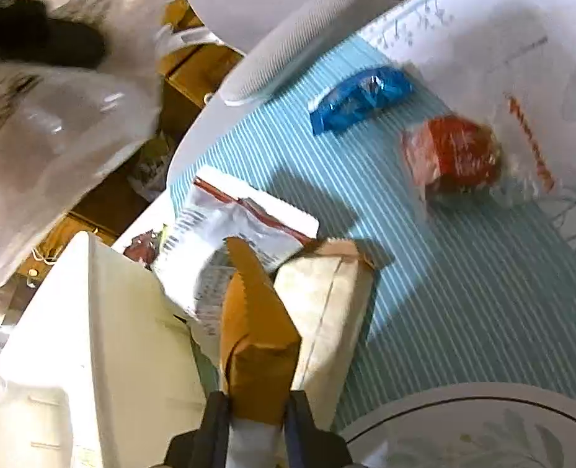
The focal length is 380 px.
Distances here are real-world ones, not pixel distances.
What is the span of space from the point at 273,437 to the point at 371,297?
9.9 cm

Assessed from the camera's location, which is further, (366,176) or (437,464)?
(366,176)

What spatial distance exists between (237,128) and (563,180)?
0.265 metres

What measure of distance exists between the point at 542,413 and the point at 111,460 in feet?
0.592

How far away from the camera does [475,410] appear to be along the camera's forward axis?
13.6cm

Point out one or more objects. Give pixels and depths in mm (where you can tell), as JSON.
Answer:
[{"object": "brown packet", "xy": [257, 346], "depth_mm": 101}, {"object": "red sweet", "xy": [455, 158], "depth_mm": 170}, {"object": "teal striped mat", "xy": [470, 273], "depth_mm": 166}, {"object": "cream packet", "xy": [329, 303], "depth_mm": 188}, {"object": "white pouch", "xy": [229, 229]}, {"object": "blue sachet", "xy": [363, 101], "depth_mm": 250}]

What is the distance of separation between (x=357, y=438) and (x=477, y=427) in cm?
5.7

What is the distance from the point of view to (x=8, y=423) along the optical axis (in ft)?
0.867

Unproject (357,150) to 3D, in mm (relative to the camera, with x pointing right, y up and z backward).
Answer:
(45, 55, -242)

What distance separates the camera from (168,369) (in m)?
0.191

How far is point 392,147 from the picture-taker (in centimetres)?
22.7

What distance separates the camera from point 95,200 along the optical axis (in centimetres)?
113.0

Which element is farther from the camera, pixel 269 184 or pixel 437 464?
pixel 269 184

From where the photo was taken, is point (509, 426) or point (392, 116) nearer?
point (509, 426)

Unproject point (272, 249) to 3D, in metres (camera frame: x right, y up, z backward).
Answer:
(-0.008, -0.008, -0.208)

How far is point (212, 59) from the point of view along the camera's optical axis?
2.886 ft

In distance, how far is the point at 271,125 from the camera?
309 mm

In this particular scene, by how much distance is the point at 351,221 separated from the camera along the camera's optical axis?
0.720 ft
